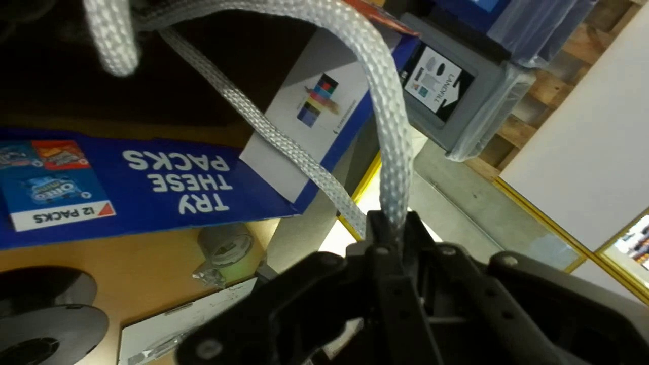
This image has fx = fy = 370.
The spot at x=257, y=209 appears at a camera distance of 28 cm.
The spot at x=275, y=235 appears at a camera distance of 306 cm.
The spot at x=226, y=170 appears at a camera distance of 30 cm.
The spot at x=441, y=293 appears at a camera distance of 12 cm.
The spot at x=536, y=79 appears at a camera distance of 210 cm.
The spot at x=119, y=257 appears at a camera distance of 56 cm.
